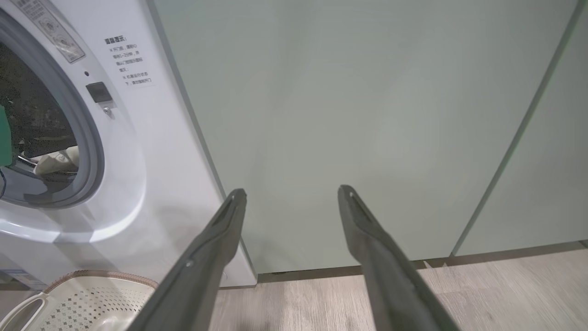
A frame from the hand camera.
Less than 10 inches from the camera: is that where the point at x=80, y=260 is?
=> No
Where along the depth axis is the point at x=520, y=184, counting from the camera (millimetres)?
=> 346 millimetres
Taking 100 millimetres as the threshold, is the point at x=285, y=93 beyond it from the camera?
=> Yes
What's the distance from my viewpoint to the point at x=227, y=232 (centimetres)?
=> 7.8 centimetres
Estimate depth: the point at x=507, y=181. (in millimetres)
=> 341 millimetres
